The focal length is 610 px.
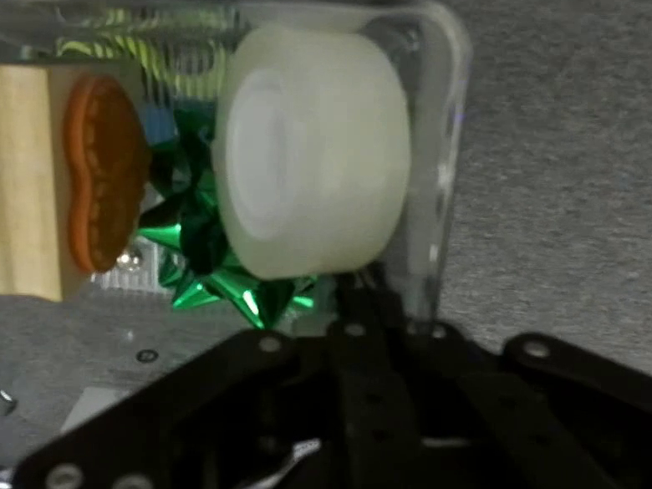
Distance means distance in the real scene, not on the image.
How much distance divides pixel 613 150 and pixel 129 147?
19.9 centimetres

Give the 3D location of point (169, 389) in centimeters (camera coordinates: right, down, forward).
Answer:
(-2.7, 2.5, 10.3)

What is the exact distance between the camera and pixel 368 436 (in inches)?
3.51

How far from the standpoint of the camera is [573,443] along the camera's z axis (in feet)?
0.305

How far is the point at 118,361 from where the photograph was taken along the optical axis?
282 millimetres

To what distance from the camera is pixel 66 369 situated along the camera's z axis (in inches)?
11.03

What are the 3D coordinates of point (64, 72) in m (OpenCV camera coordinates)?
(-0.055, -0.037, 0.124)

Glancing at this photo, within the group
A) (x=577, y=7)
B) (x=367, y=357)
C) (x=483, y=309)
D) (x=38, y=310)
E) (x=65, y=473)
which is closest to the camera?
(x=65, y=473)

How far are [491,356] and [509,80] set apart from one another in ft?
0.498

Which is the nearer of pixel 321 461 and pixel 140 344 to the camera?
pixel 321 461

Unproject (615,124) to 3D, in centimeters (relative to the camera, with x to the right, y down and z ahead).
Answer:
(11.4, -4.8, 26.0)

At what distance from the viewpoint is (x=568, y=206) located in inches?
10.72

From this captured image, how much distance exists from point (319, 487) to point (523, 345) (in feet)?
0.191

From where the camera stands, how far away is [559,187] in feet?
0.880

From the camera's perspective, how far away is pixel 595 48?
0.247 metres

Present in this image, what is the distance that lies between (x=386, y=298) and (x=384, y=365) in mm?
37

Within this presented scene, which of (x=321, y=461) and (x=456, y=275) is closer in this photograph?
(x=321, y=461)

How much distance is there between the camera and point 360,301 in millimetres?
145

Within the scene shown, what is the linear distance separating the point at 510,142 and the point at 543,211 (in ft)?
0.115

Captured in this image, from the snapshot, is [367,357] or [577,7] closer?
[367,357]

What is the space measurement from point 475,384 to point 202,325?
0.626ft

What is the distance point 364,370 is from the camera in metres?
0.107

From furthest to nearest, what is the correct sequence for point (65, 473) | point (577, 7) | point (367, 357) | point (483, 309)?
point (483, 309)
point (577, 7)
point (367, 357)
point (65, 473)
